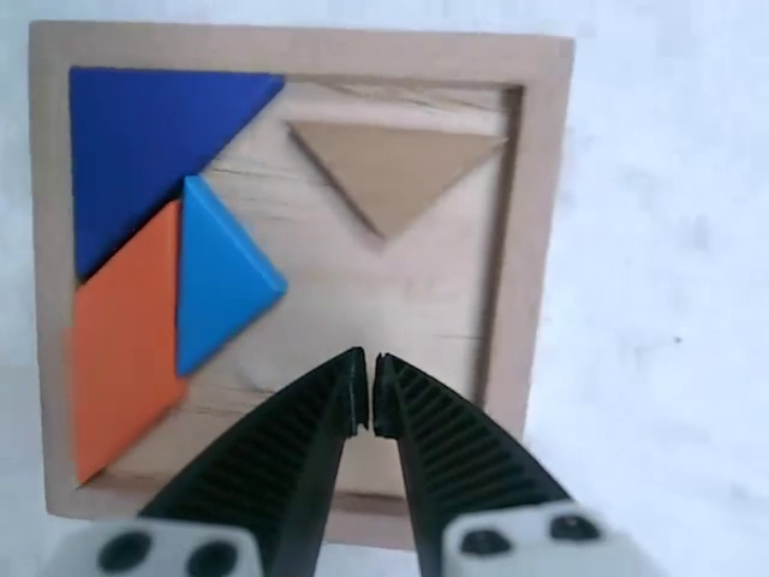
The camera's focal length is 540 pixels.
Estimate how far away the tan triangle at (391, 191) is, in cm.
12.4
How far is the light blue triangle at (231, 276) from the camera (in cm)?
12.9
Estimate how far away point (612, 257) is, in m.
0.131
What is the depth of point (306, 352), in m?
0.138
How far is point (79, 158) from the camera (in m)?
0.129
